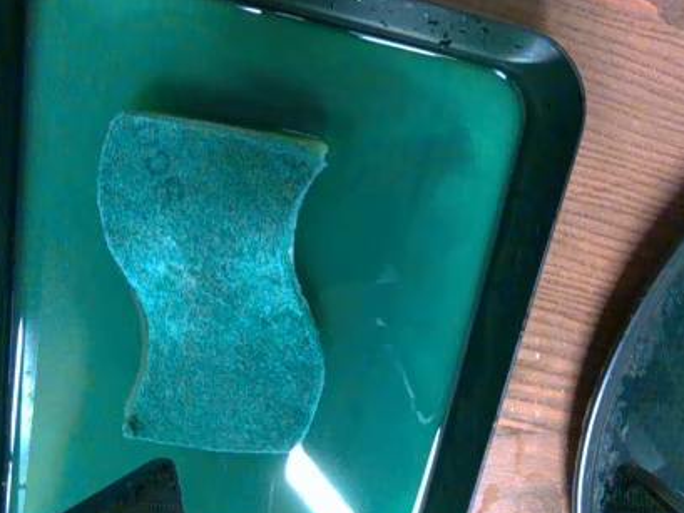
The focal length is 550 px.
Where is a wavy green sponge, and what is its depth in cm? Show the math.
Pixel: (211, 289)
Endpoints: (209, 450), (211, 122)
Size in pixels = √((211 − 209)² + (450 − 122)²) = 328 px
True size ≈ 11.5 cm
Distance from the camera = focal length × true size ÷ size in pixels = 550 × 11.5 ÷ 328 = 19.3 cm
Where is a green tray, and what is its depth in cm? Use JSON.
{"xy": [423, 214], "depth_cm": 21.3}
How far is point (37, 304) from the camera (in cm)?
19.7
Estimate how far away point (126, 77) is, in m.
0.182
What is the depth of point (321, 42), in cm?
19.0
